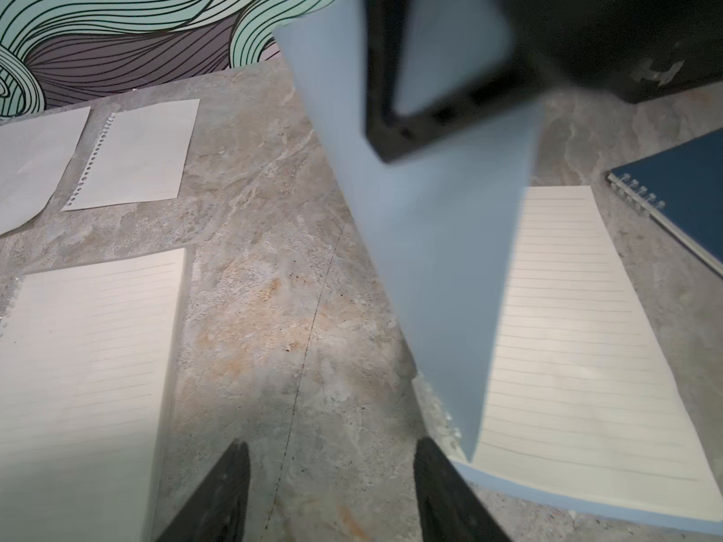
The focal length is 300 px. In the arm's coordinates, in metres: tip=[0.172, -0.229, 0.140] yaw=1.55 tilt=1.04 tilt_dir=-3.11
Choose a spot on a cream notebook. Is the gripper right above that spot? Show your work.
Cream notebook: pixel (44, 469)
Going straight down, the gripper lands at: (350, 466)
Offset right in the image: about -0.231 m
Offset up in the image: about 0.000 m
Image right, in the arm's axes = (cos(yaw), sin(yaw)) = (cos(1.55), sin(1.55)) = (0.021, 1.000)
Image up, in the arm's axes = (-sin(yaw), cos(yaw)) = (-1.000, 0.021)
Move = offset right * image right + offset up * image up = -0.231 * (0.021, 1.000) + 0.000 * (-1.000, 0.021) = (-0.005, -0.231) m
New position = tip + move = (0.172, -0.229) + (-0.005, -0.231) = (0.167, -0.460) m
Length of the move = sqrt((-0.005)^2 + (-0.231)^2) = 0.231 m
Lined up (within 0.02 m)? 0.231 >= 0.02, so no
